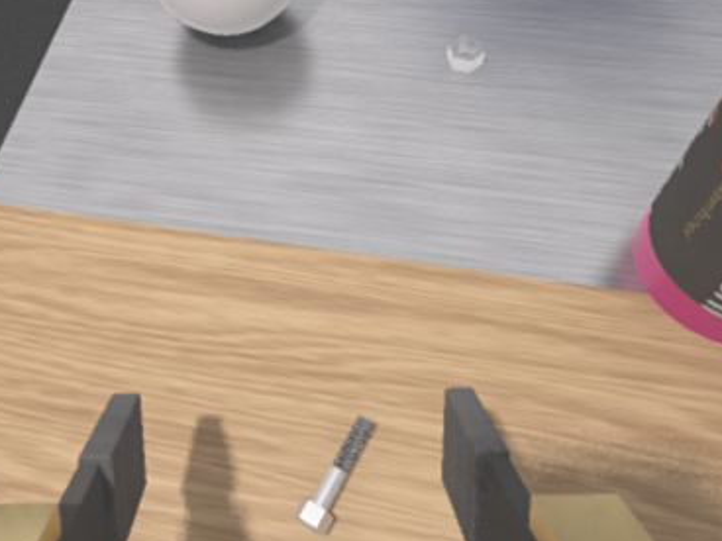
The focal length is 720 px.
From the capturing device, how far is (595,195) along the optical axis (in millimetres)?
270

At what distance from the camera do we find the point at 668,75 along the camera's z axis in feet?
0.98

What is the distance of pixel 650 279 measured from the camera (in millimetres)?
248

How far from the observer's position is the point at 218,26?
0.28 meters

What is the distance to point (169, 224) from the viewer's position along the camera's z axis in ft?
0.86

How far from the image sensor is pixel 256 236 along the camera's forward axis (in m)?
0.26

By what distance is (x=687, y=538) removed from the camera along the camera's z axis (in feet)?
0.71

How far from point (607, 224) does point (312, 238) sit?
10.4 cm

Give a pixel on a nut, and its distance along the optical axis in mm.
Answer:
(465, 48), 300 mm

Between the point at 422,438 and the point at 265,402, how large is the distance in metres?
0.05

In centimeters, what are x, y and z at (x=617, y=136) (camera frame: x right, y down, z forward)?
(9.6, -5.1, 28.3)

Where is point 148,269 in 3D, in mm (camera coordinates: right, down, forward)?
(-77, 0, 251)

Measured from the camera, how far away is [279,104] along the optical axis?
0.29 metres

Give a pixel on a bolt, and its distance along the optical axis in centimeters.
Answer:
(332,481), 21.2 centimeters
